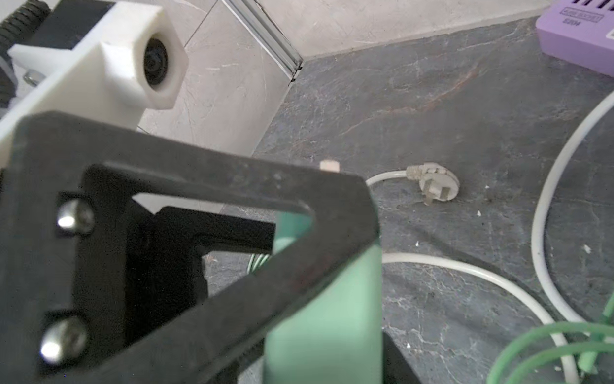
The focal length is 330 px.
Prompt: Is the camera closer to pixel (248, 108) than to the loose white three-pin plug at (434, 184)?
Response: nope

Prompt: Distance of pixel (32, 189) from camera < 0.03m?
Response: nope

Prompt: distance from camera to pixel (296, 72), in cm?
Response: ~67.4cm

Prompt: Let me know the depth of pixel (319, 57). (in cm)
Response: ~59.8cm

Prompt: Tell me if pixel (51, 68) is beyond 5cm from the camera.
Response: yep

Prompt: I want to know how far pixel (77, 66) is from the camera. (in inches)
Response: ~4.2in

